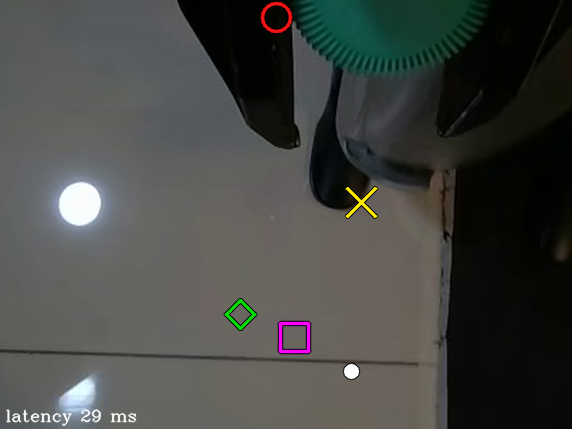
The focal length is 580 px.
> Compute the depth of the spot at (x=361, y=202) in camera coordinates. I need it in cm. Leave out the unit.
61.0
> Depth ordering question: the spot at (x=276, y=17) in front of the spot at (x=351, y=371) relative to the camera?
Yep
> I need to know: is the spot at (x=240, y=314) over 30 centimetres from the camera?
Yep
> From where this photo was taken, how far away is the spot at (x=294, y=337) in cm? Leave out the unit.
61.8
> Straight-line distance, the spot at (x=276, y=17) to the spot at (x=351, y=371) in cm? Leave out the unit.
57.8
